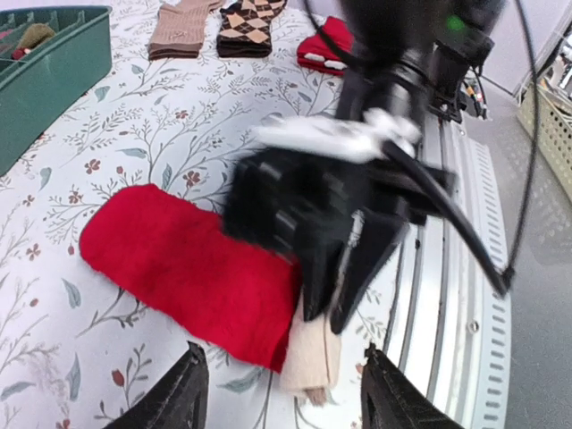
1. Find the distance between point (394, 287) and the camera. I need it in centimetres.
22.0cm.
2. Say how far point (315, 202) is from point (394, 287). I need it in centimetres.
17.7cm.
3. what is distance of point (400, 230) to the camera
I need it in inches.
5.4in.
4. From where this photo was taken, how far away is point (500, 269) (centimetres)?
24.6cm.
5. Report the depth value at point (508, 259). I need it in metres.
0.255m.
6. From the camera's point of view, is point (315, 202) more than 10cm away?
No.
